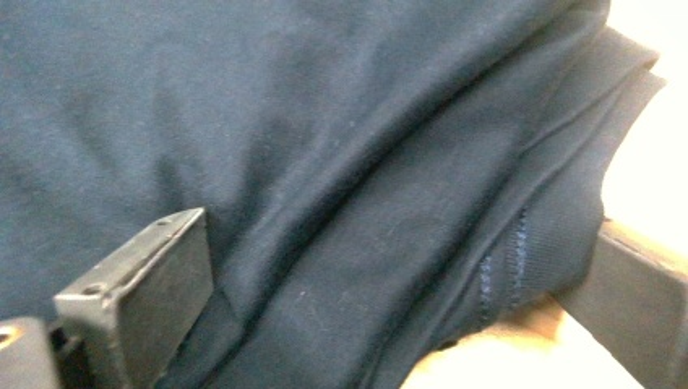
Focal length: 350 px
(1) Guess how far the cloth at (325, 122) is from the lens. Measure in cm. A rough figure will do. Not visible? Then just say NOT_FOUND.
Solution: About 9 cm
